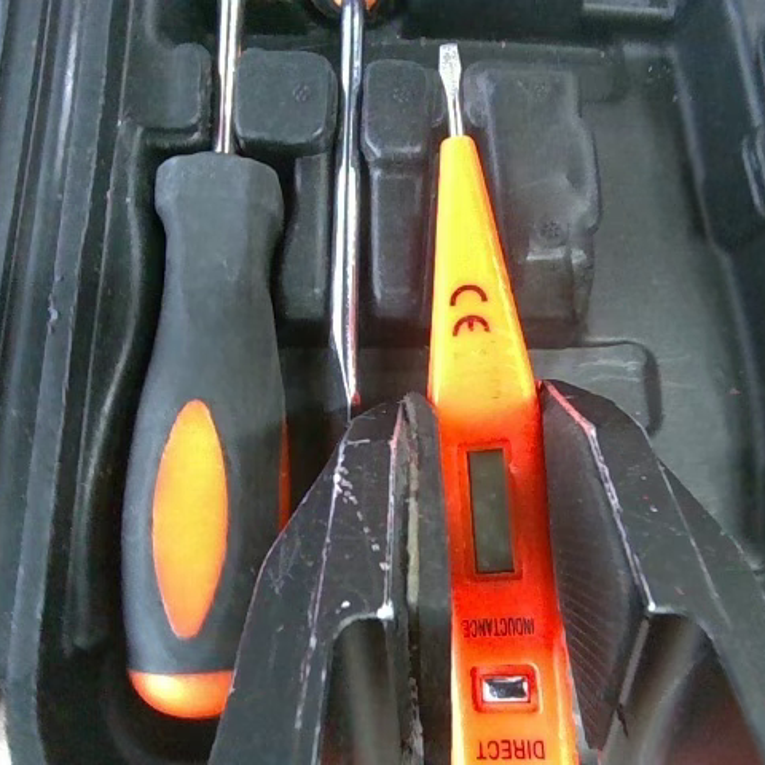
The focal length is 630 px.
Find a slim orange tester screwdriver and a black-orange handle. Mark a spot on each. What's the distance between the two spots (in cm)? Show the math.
Slim orange tester screwdriver: at (469, 368), depth ≈ 9.6 cm
Black-orange handle: at (203, 480), depth ≈ 9.2 cm
Difference in the image plane ≈ 4.3 cm
Depth difference = 9.6 − 9.2 = 0.4 cm
Distance = √(difference in the image plane² + depth difference²) = √(4.3² + 0.4²) = 4.3 cm
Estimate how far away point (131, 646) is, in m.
0.089
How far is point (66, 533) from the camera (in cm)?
9.0
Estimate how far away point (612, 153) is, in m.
0.132
